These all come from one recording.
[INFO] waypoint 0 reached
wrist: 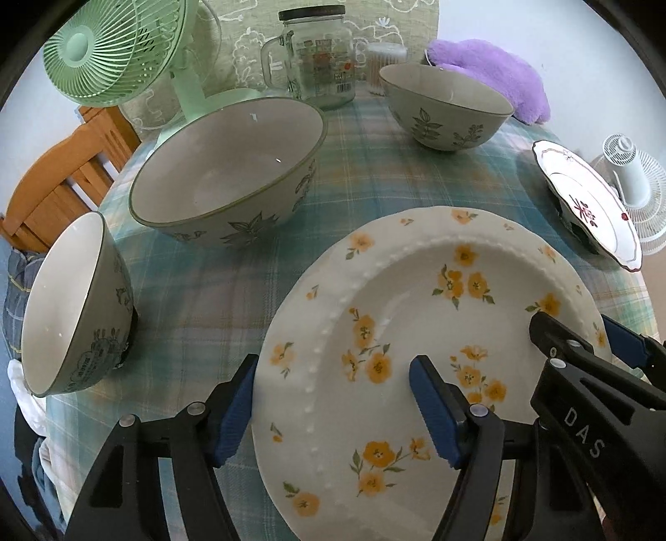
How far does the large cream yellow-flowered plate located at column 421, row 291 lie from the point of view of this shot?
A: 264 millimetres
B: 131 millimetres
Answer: B
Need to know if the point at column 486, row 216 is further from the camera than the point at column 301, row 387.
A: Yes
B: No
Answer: A
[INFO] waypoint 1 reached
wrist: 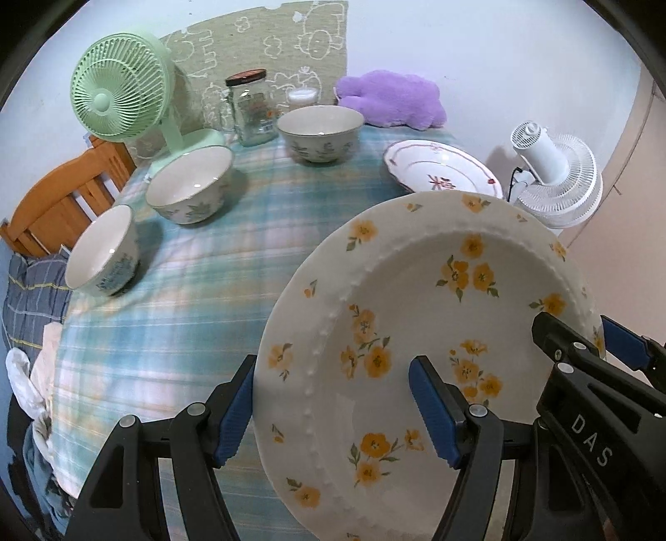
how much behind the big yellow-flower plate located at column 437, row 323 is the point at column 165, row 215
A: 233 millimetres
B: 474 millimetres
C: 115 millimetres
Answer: C
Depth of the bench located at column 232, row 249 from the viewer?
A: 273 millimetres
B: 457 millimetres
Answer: A
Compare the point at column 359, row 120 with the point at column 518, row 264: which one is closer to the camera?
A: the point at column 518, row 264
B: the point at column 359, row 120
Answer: A
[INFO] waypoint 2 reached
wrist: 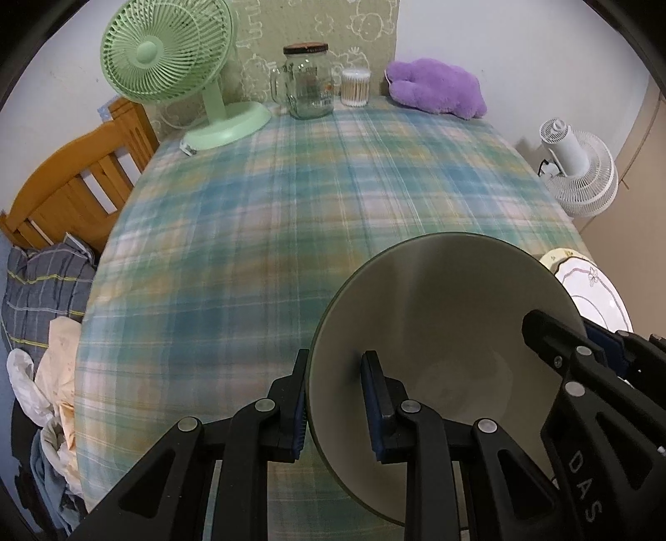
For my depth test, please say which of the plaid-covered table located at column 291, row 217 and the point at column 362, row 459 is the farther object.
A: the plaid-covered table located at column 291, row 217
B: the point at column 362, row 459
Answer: A
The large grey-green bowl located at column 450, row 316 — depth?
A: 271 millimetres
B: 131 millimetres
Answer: B
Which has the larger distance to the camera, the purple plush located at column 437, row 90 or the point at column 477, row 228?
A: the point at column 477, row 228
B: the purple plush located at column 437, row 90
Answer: B
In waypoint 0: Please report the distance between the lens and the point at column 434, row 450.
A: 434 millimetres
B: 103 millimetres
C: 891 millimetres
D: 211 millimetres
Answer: B
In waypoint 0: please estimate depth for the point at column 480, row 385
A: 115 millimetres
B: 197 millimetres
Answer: A
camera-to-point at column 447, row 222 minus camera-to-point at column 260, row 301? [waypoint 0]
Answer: -20 millimetres
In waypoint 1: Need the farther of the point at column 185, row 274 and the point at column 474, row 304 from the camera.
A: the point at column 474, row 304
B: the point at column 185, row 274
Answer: B
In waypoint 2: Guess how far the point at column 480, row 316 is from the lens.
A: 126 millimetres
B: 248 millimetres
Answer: A
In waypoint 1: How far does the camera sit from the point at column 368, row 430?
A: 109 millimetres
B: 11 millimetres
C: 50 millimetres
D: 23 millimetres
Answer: A
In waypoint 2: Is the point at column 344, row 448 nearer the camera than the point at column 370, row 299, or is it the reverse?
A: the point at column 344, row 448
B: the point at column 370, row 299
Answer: A
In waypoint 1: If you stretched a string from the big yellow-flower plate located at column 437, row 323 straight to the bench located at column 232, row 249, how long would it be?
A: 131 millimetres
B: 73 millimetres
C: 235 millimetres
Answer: C
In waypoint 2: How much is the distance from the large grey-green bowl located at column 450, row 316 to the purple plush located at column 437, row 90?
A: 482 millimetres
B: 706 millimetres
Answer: A
